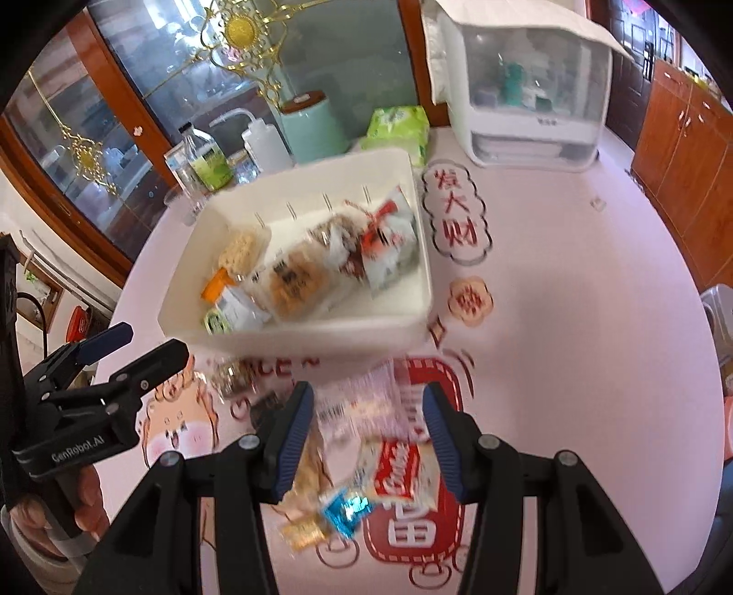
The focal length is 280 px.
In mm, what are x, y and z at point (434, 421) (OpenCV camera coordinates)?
(26, 41, 100)

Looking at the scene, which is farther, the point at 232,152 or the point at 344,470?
the point at 232,152

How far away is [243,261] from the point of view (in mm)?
365

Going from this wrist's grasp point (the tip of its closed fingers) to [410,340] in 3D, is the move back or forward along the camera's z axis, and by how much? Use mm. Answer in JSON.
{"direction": "forward", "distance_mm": 124}

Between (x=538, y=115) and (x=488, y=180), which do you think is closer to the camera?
(x=538, y=115)

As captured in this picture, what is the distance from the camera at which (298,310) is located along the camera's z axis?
294mm

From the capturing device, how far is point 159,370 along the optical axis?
116 mm

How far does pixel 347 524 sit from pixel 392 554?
5.3cm

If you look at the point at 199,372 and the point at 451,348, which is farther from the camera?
the point at 199,372

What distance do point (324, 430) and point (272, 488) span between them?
175 millimetres

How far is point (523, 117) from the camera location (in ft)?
0.89

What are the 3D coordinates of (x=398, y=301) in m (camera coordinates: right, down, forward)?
(0.034, -0.015, 0.304)

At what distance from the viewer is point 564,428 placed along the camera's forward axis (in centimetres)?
20.5

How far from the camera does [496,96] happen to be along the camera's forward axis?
29.4cm

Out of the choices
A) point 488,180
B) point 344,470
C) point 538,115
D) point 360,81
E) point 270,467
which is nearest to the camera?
point 270,467

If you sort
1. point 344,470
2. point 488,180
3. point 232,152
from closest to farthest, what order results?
1. point 344,470
2. point 488,180
3. point 232,152

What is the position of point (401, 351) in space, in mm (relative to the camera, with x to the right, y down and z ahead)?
(34, 37, 280)

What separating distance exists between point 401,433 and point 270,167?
0.54 metres

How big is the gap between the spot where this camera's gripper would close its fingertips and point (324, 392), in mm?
126

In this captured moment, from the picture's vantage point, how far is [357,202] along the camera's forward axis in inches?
15.30

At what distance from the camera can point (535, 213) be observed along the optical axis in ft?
1.06

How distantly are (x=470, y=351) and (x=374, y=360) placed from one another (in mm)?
97

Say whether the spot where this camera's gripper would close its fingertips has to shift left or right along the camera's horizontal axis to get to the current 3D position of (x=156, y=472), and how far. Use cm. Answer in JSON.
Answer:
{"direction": "left", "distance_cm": 6.3}

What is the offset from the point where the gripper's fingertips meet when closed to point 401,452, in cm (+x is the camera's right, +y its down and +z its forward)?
(2.8, 8.2, 9.0)

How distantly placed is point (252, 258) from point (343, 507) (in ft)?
1.11

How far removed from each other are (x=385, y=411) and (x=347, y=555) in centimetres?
15.8

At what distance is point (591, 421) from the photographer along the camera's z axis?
0.20 metres
